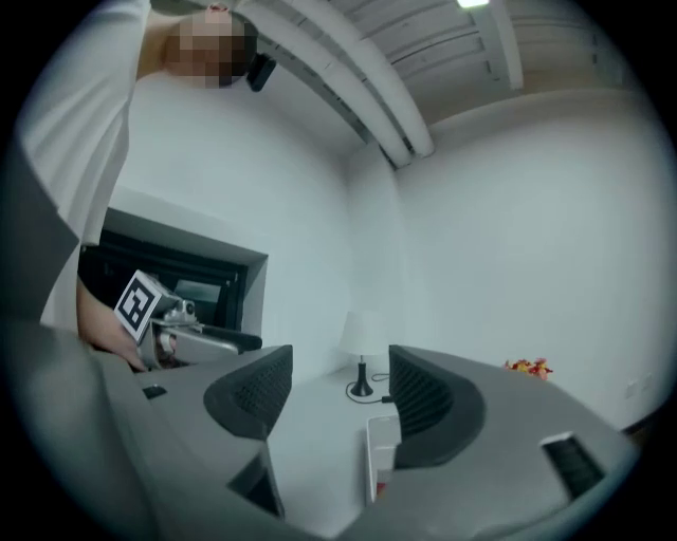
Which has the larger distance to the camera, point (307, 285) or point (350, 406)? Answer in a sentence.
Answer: Point (307, 285) is deeper.
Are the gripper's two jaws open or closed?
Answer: Open.
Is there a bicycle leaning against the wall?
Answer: No, there isn't.
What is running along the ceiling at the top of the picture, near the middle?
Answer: They are thick white pipes or ducts.
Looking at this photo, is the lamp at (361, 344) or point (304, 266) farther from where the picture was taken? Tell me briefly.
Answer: Probably point (304, 266).
